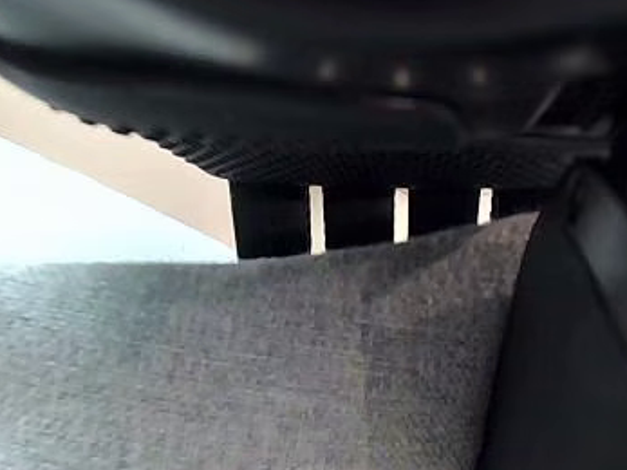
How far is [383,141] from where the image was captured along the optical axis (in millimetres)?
61

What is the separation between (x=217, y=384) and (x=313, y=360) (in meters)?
0.011

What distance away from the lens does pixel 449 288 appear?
0.207 ft

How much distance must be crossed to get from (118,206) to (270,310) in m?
0.061

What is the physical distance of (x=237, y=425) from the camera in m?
0.062

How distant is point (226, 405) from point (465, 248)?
0.034 meters

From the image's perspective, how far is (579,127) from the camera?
0.059 metres

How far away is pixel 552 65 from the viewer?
49 millimetres

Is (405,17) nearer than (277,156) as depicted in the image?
Yes

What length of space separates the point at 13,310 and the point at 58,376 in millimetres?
10

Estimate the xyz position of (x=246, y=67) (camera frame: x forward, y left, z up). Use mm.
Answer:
(55, 6, 15)

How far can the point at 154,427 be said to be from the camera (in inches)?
2.50

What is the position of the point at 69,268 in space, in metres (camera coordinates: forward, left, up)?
(0.073, 0.030, -0.005)

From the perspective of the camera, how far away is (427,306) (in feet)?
0.206

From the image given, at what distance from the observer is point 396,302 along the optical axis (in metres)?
0.063

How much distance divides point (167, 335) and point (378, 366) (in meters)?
0.025

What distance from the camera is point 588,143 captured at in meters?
0.061

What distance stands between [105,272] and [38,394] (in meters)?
0.016

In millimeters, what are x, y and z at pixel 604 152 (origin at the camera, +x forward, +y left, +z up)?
(60, -34, 10)
